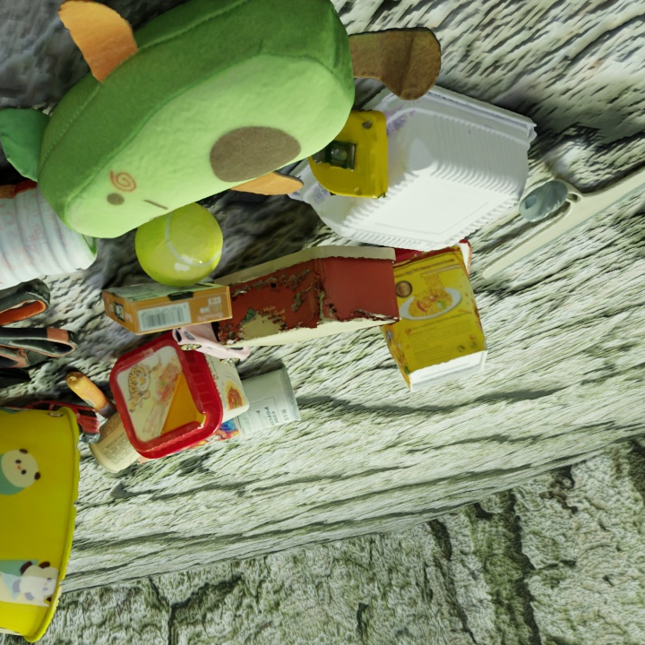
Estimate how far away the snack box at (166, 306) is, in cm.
66.5
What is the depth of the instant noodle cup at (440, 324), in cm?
80.5
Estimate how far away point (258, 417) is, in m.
1.003
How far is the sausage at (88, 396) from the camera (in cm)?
94.0
